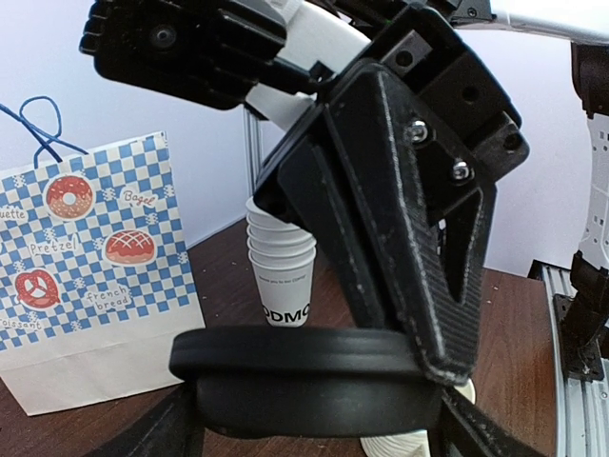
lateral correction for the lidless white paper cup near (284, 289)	left
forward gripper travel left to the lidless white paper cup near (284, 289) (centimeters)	27.4
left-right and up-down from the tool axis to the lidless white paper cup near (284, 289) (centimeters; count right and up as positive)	-4.1, -13.7
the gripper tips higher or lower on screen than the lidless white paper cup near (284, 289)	lower
